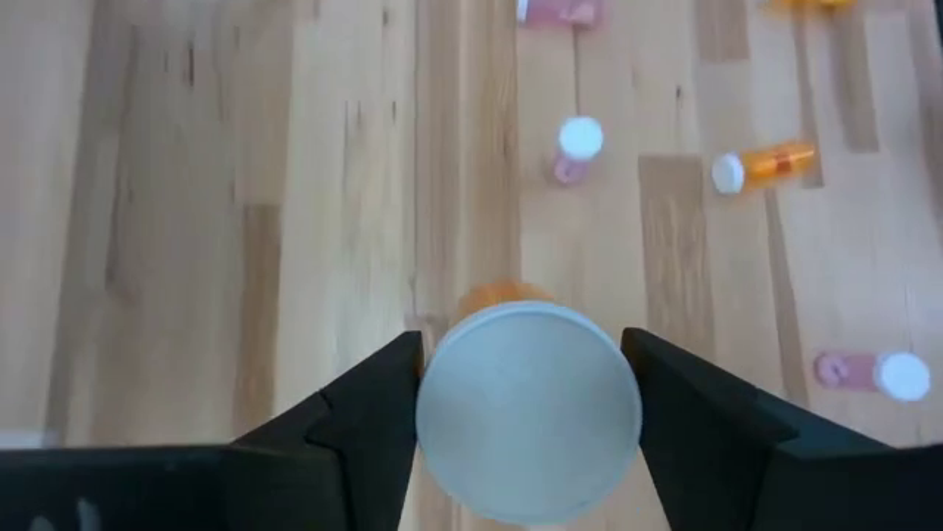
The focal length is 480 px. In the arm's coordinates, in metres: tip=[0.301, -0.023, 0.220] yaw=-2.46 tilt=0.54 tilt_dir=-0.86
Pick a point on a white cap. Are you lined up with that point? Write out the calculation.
White cap: pixel (902, 370)
Spot straight below the gripper: (520, 353)
Offset right in the picture ~ 0.225 m
Offset up in the picture ~ -0.008 m
Picture right, in the arm's axes = (cos(yaw), sin(yaw)) = (cos(-2.46), sin(-2.46)) = (-0.777, -0.630)
Picture up, in the arm's axes = (-sin(yaw), cos(yaw)) = (0.630, -0.777)
Move = offset right * picture right + offset up * picture up = 0.225 * (-0.777, -0.630) + (-0.008) * (0.630, -0.777) = (-0.180, -0.136) m
Target = tip + move = (0.301, -0.023) + (-0.180, -0.136) = (0.121, -0.159) m
Distance to move = sqrt((-0.180)**2 + (-0.136)**2) = 0.226 m
Lined up (within 0.02 m)? 0.226 >= 0.02, so no
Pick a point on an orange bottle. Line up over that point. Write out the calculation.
Orange bottle: pixel (752, 170)
Spot straight below the gripper: (520, 353)
Offset right in the picture ~ 0.181 m
Offset up in the picture ~ 0.131 m
Picture right, in the arm's axes = (cos(yaw), sin(yaw)) = (cos(-2.46), sin(-2.46)) = (-0.777, -0.630)
Picture up, in the arm's axes = (-sin(yaw), cos(yaw)) = (0.630, -0.777)
Move = offset right * picture right + offset up * picture up = 0.181 * (-0.777, -0.630) + 0.131 * (0.630, -0.777) = (-0.058, -0.216) m
Target = tip + move = (0.301, -0.023) + (-0.058, -0.216) = (0.243, -0.239) m
Distance to move = sqrt((-0.058)**2 + (-0.216)**2) = 0.224 m
Already lined up (within 0.02 m)? 0.224 >= 0.02, so no
